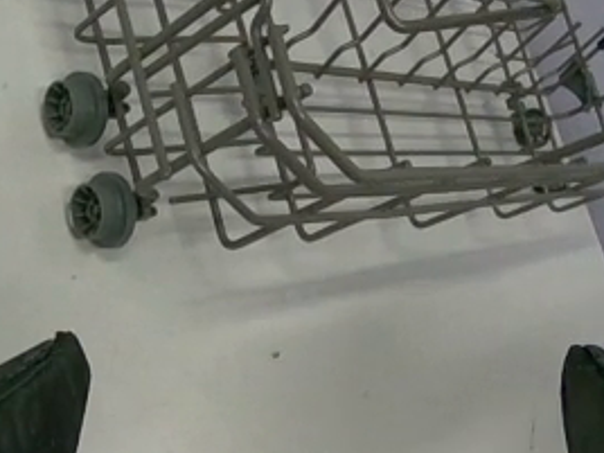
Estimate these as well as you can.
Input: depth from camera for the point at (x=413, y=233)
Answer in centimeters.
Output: Approx. 61.8 centimeters
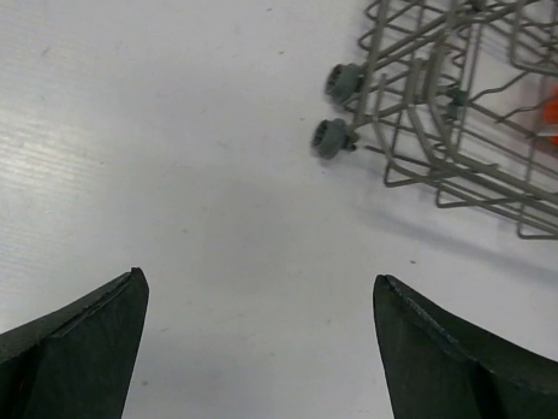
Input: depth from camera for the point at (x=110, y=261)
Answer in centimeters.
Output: Approx. 34.4 centimeters
